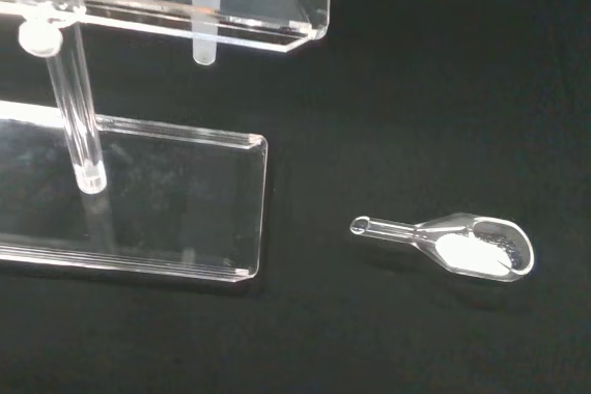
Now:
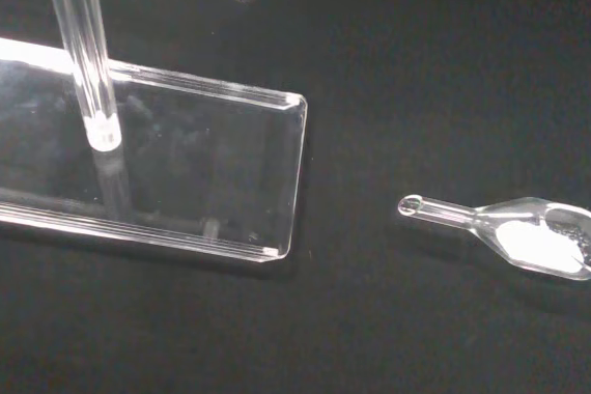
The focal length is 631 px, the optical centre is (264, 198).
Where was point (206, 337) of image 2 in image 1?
[190, 349]
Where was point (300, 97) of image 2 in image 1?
[261, 138]
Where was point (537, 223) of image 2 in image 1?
[467, 235]
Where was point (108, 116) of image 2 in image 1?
[95, 163]
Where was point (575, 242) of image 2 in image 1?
[503, 249]
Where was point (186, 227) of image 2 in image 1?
[166, 255]
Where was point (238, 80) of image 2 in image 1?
[206, 125]
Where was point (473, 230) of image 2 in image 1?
[414, 244]
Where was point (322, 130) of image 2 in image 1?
[282, 164]
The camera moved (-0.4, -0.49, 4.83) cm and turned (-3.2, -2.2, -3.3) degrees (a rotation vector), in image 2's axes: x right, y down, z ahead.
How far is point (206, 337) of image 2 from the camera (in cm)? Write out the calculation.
Same point in image 1: (190, 349)
Lens distortion: small
Corrected for the turn = (190, 349) rotated by (3.2, 2.2, 3.3) degrees = (208, 308)
Parallax in y = 308 - 337 = -29 px
Pixels from centre = 308 - 198 = 110 px
Depth = (focal length * move down - pixels from centre * move ahead) / parallax = (631 * (-0.49) - 110 * 4.83) / (-29) = (-309.19 - 531.3) / (-29) = -840.49 / (-29) = 29.0 cm
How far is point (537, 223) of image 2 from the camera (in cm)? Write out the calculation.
Same point in image 1: (467, 235)
Lens distortion: small
Corrected for the turn = (467, 235) rotated by (3.2, 2.2, 3.3) degrees = (492, 212)
Parallax in x = 492 - 537 = -45 px
Pixels from centre = 492 - 264 = 228 px
Depth = (focal length * move right - pixels from centre * move ahead) / parallax = (631 * (-0.4) - 228 * 4.83) / (-45) = (-252.4 - 1101.24) / (-45) = -1353.64 / (-45) = 30.1 cm
